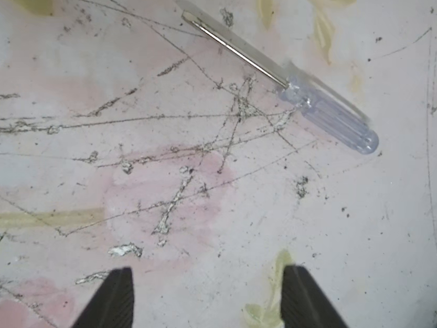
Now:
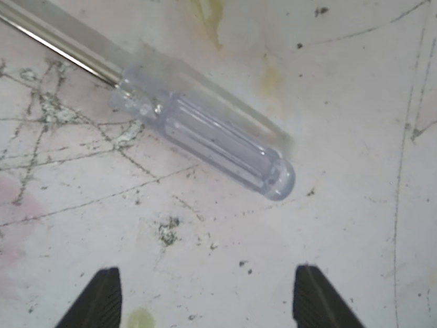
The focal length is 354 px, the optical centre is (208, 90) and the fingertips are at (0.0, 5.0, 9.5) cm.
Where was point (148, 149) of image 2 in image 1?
[292, 130]
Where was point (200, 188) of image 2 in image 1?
[319, 154]
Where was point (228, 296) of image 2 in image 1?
[335, 236]
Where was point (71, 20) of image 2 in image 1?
[258, 52]
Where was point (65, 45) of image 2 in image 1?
[254, 67]
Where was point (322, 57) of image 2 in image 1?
[381, 66]
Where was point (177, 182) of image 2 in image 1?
[307, 151]
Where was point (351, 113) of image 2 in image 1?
[398, 99]
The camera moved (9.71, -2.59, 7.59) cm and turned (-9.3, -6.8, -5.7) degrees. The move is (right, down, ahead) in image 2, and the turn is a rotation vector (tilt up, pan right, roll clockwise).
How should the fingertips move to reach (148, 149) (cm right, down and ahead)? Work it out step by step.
In image 1: (292, 130)
Lens distortion: small
Corrected for the turn = (292, 130) rotated by (9.3, 6.8, 5.7) degrees = (335, 83)
Shift in x = 335 - 148 = 187 px
Pixels from centre = 335 - 208 = 127 px
Depth = (focal length * move right - pixels from centre * move ahead) / shift = (354 * 9.71 - 127 * 7.59) / 187 = (3437.34 - 963.93) / 187 = 2473.41 / 187 = 13.2 cm
Right of the camera = (x - centre x) * depth / focal length = (148 - 208) * 13.2 / 354 = -2.2 cm
Down from the camera = (y - centre y) * depth / focal length = (149 - 90) * 13.2 / 354 = 2.2 cm
From the fingertips = (right, down, depth) - fingertips = (-2.2, 2.2, 13.2) - (0.0, 5.0, 9.5) = (-2.2, -2.8, 3.7) cm
Is that point where the fingertips would close? no
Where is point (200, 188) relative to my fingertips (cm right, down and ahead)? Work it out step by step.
In image 1: (319, 154)
Lens distortion: small
Corrected for the turn = (319, 154) rotated by (9.3, 6.8, 5.7) degrees = (360, 110)
Shift in x = 360 - 200 = 160 px
Pixels from centre = 360 - 208 = 152 px
Depth = (focal length * move right - pixels from centre * move ahead) / shift = (354 * 9.71 - 152 * 7.59) / 160 = (3437.34 - 1153.68) / 160 = 2283.66 / 160 = 14.3 cm
Right of the camera: about -0.4 cm
Down from the camera: about 3.7 cm
From the fingertips = (right, down, depth) - fingertips = (-0.4, 3.7, 14.3) - (0.0, 5.0, 9.5) = (-0.4, -1.3, 4.8) cm
Is that point where the fingertips would close? no
